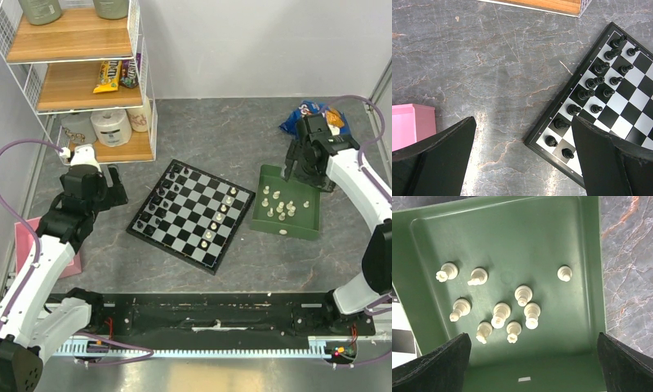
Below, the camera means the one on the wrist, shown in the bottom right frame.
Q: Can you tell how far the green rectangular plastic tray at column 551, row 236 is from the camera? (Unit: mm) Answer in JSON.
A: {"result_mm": 240}
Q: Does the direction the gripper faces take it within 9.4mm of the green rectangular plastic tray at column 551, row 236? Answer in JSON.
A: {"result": false}
